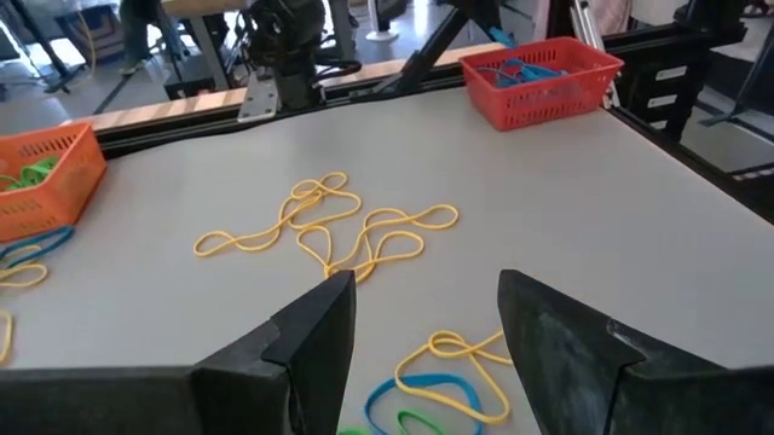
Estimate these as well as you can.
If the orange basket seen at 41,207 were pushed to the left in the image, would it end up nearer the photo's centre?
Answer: No
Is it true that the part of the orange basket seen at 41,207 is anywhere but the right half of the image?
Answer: Yes
